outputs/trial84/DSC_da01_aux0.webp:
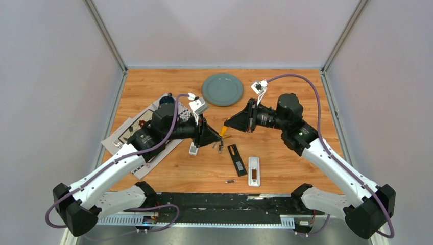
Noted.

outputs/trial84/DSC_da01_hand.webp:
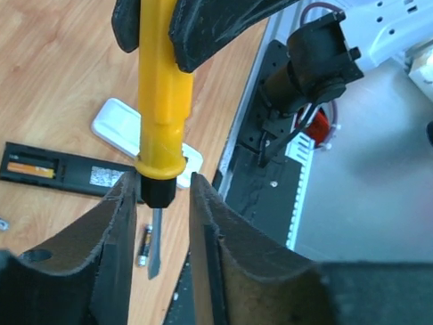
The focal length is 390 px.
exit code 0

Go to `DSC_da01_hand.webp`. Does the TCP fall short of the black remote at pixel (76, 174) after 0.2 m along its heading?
no
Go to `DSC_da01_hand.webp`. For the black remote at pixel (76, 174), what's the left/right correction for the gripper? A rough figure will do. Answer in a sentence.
Measured sideways from the fingers, the position of the black remote at pixel (76, 174) is 0.09 m to the left.
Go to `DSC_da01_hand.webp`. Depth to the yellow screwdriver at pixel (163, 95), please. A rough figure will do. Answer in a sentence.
The yellow screwdriver at pixel (163, 95) has a depth from the camera of 0.12 m.
